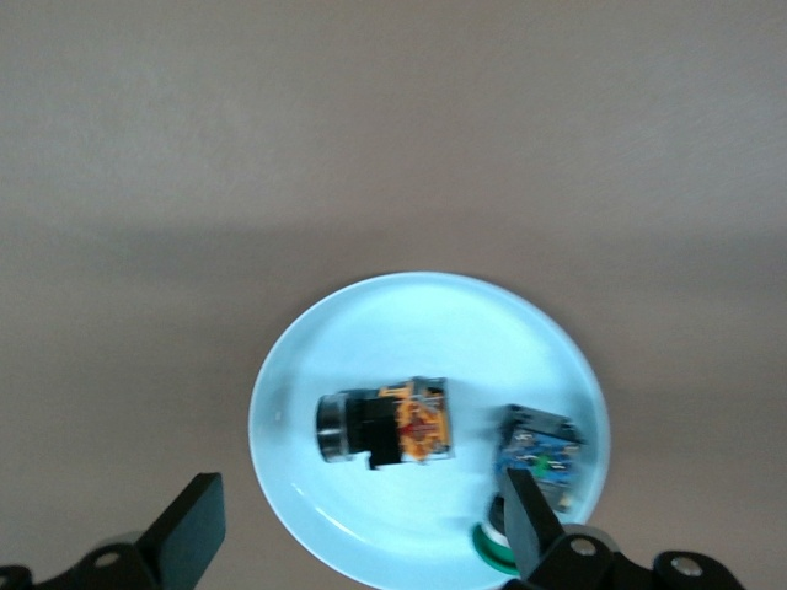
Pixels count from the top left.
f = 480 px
Cam-frame fingertip up/down to face the pale blue plate at (406,325) = up
the pale blue plate at (406,325) left-right relation to gripper = right
the pale blue plate at (406,325) ahead of fingertips along the approach axis (mm) = 89
camera depth of the orange switch at (387,424) (mm) = 233
the orange switch at (387,424) offset left or right of the fingertips (mm) = right 6
